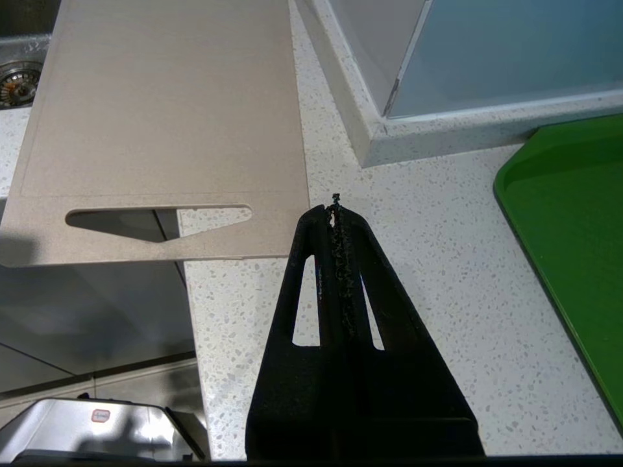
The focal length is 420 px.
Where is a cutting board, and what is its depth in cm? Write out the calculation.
Pixel: (164, 125)
Endpoints: (25, 134), (300, 123)
Size in pixels = √((300 − 25)² + (134 − 123)²) = 275 px
Physical size ≈ 24.9 cm
Distance = focal length × physical size ÷ size in pixels = 420 × 24.9 ÷ 275 = 38.0 cm
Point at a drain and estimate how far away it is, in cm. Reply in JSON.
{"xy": [8, 85], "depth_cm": 68.1}
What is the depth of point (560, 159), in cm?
38.9
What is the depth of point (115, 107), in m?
0.396
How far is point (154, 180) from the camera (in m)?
0.356
